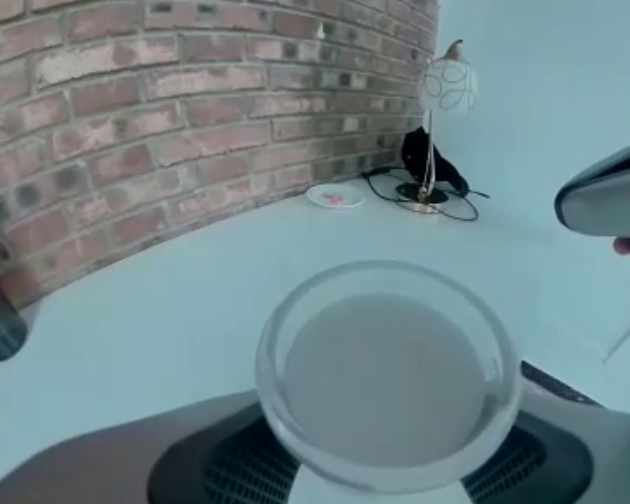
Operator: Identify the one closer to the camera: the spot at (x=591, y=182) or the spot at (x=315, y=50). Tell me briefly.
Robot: The spot at (x=591, y=182) sits closer.
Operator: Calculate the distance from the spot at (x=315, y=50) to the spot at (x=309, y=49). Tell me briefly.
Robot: Roughly 0.015m in a straight line.
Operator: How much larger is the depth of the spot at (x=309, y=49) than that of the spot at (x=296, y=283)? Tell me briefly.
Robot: Approximately 0.099m.
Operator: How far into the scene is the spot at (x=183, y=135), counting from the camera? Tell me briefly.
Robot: Roughly 0.450m from the viewpoint.
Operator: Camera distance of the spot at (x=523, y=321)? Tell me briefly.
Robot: The spot at (x=523, y=321) sits about 0.310m away.
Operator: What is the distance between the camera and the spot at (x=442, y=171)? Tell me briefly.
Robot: It's 0.715m away.
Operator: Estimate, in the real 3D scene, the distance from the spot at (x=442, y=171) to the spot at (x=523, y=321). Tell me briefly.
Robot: I'd say 0.547m.
